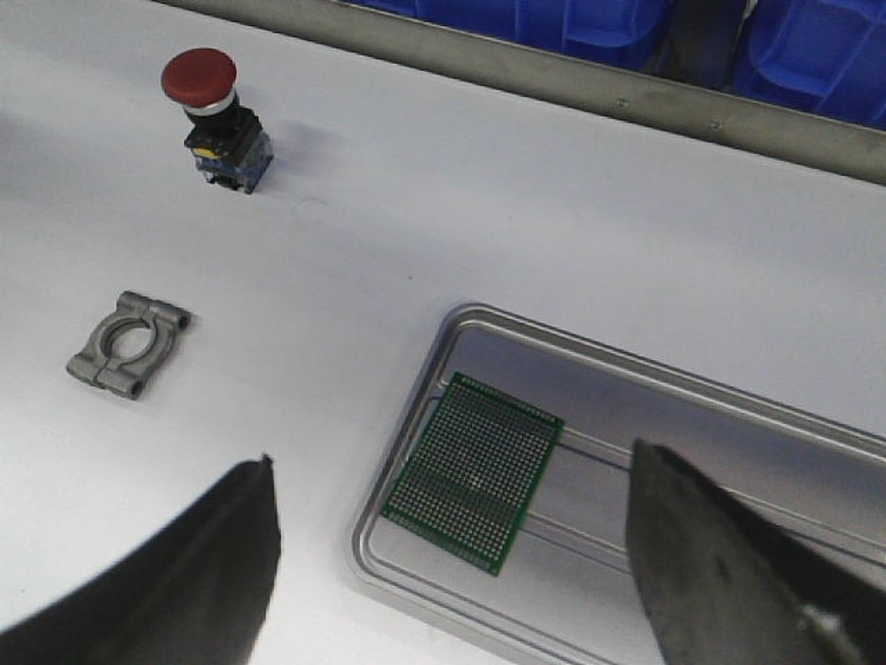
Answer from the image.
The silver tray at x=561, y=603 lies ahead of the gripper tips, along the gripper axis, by 0.13 m.
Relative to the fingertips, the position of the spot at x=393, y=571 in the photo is lower.
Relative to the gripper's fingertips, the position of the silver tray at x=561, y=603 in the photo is lower.
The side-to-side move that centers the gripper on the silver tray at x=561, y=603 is 0.05 m to the right.
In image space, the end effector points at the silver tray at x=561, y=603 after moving down.
